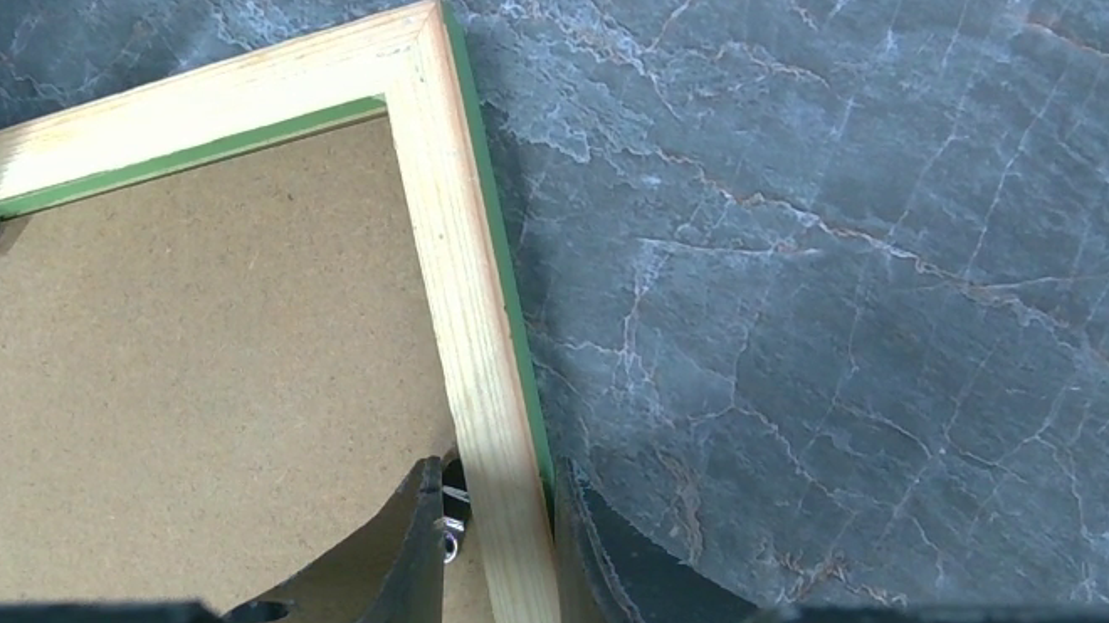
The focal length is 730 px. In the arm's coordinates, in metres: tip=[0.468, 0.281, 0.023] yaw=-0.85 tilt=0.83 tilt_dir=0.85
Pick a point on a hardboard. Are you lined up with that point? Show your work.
Hardboard: pixel (120, 429)
Where the gripper would land if lowered straight down: (504, 472)
Offset right in the picture ≈ -0.090 m
Offset up in the picture ≈ 0.007 m
Picture right, in the arm's axes = (cos(yaw), sin(yaw)) = (cos(-0.85), sin(-0.85)) = (0.660, -0.751)
Picture up, in the arm's axes = (-sin(yaw), cos(yaw)) = (0.751, 0.660)
Move = offset right * picture right + offset up * picture up = -0.090 * (0.660, -0.751) + 0.007 * (0.751, 0.660) = (-0.054, 0.072) m
Goal = tip + move = (0.468, 0.281) + (-0.054, 0.072) = (0.414, 0.353) m
Distance to move = sqrt((-0.054)^2 + 0.072^2) = 0.090 m
Lined up (within 0.02 m)? 0.090 >= 0.02, so no
